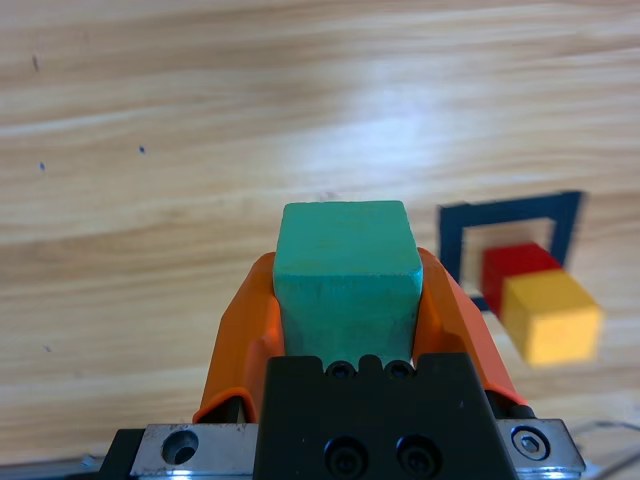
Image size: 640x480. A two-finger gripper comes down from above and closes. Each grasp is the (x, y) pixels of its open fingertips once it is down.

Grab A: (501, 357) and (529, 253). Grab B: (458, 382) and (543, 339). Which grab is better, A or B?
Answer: A

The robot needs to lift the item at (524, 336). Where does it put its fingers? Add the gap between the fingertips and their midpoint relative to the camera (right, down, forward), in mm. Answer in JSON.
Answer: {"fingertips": [[492, 330], [587, 279]], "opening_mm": 67, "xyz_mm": [144, 41, 256]}

